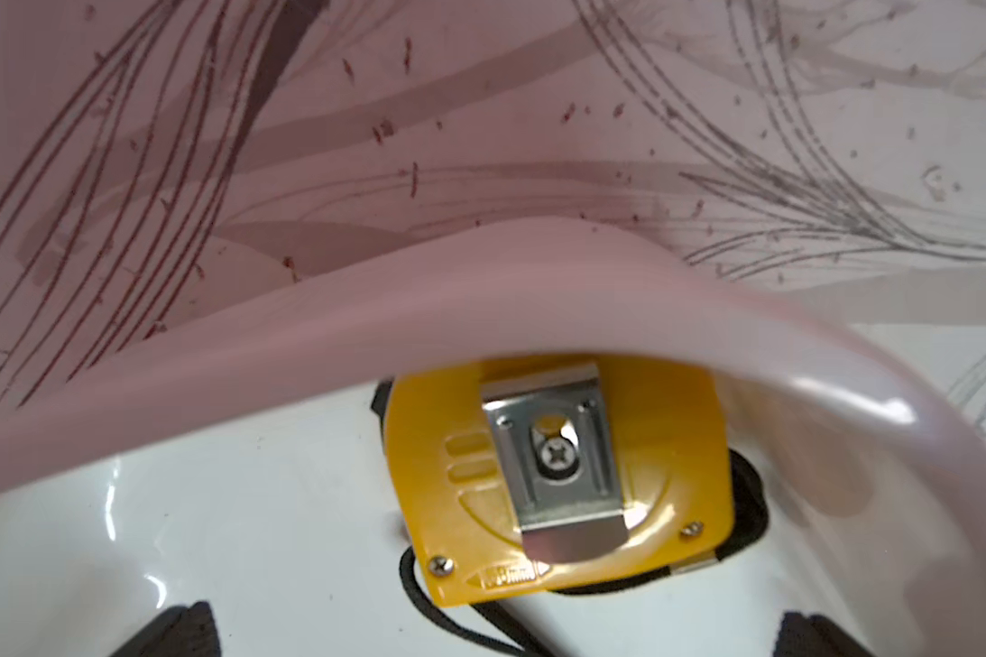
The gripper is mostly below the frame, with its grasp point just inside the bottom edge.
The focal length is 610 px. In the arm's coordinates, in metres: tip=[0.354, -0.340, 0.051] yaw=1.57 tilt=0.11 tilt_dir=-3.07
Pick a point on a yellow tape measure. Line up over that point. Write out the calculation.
Yellow tape measure: pixel (562, 476)
Going straight down, the gripper lands at: (503, 581)
Gap right in the picture ~ 0.010 m
Gap up in the picture ~ 0.022 m
Picture right, in the arm's axes = (cos(yaw), sin(yaw)) = (cos(1.57), sin(1.57)) = (0.001, 1.000)
Picture up, in the arm's axes = (-sin(yaw), cos(yaw)) = (-1.000, 0.001)
Move = gap right * picture right + gap up * picture up = 0.010 * (0.001, 1.000) + 0.022 * (-1.000, 0.001) = (-0.022, 0.010) m
New position = tip + move = (0.354, -0.340) + (-0.022, 0.010) = (0.332, -0.330) m
Length of the move = sqrt((-0.022)**2 + 0.010**2) = 0.024 m
Lined up before moving (within 0.02 m)? 0.024 >= 0.02, so no
